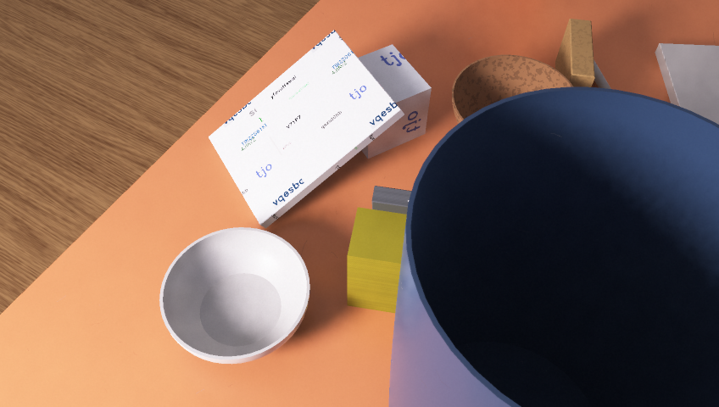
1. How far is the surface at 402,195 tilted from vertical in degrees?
74°
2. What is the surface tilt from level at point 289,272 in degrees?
48°
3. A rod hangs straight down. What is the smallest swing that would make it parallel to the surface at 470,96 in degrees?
25°
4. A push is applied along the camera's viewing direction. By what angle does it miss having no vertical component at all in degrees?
54°
